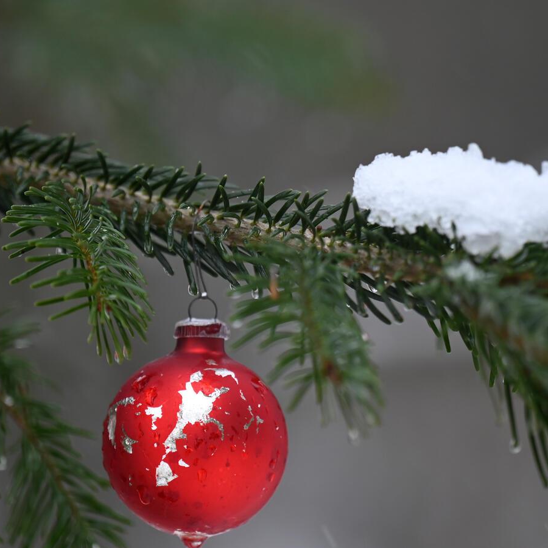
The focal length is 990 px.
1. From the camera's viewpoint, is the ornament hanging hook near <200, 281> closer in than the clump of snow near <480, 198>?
no
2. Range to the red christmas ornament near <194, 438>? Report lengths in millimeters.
Maybe 310 millimeters.
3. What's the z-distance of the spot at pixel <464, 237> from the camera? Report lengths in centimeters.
Roughly 27.8 centimeters from the viewpoint.
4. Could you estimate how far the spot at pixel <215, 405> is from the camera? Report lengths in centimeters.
About 31.3 centimeters.
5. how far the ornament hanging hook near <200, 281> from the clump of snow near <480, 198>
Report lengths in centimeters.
It comes to 10.0 centimeters.
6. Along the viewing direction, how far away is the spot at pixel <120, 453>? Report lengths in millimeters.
319 millimeters or so.
